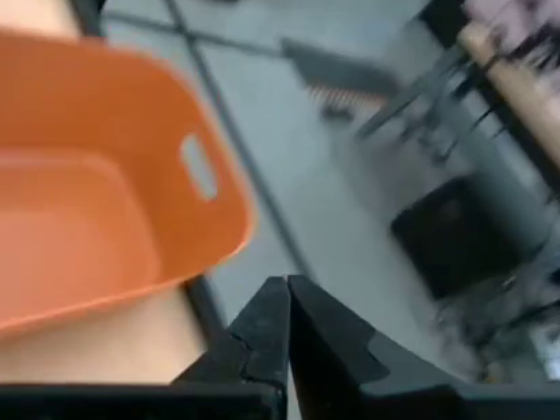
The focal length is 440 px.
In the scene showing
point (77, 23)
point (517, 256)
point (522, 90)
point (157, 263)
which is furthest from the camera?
point (522, 90)

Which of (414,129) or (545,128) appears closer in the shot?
(545,128)

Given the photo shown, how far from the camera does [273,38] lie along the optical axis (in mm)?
2744

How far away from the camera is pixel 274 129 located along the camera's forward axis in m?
2.225

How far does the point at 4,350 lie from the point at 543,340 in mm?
2777

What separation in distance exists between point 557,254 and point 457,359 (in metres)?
0.672

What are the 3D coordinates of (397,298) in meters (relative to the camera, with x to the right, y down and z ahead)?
(0.546, 0.419, 2.107)

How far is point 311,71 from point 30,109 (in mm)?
2666

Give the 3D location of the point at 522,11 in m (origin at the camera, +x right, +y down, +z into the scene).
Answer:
(1.387, -1.143, 2.664)

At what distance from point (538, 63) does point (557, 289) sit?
1269 millimetres

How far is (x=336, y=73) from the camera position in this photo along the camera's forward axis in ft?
10.005

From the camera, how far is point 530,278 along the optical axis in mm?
2236

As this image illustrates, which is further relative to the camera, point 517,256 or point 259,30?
point 259,30

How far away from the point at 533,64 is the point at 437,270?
1363mm

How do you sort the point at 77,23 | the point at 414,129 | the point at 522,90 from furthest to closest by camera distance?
the point at 414,129
the point at 522,90
the point at 77,23

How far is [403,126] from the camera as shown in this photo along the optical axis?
2.985 m

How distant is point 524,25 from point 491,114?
58.4 cm

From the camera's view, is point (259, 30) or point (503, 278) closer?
point (503, 278)

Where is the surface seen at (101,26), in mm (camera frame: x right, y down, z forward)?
(-203, -208, 481)

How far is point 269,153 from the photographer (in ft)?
6.828

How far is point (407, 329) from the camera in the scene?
2.023m

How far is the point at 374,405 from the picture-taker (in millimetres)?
53

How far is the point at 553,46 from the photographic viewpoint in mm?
2590
